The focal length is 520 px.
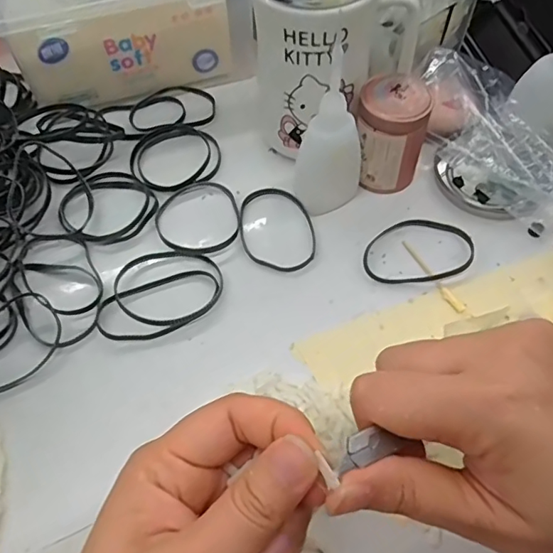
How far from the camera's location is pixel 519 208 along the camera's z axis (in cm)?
34.3

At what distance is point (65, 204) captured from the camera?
0.36 meters

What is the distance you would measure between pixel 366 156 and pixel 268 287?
4.26 inches

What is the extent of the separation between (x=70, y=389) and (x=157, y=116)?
0.22 meters

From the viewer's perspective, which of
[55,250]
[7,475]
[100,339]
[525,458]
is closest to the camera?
[525,458]

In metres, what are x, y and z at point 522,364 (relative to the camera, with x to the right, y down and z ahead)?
(0.081, 0.029, 0.171)

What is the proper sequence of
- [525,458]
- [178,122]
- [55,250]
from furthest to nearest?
[178,122], [55,250], [525,458]

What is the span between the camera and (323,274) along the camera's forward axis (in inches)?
12.80

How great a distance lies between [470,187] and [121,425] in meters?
0.27

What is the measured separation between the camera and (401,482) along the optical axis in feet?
0.55

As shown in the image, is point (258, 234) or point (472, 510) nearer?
point (472, 510)

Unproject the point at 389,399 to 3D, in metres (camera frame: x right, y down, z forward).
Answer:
(0.038, 0.041, 0.174)

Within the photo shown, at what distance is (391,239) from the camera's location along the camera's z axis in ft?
1.11

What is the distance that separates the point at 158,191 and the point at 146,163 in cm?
3.1

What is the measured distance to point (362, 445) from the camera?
0.565ft

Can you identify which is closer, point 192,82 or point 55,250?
point 55,250

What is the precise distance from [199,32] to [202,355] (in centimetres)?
24.9

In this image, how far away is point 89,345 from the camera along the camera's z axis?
30.0 centimetres

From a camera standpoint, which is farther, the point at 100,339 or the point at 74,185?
the point at 74,185

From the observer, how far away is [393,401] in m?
0.17

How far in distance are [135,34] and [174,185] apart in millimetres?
116

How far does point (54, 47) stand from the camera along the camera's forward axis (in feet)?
1.20

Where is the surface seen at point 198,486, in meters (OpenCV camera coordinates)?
(-0.028, 0.074, 0.184)
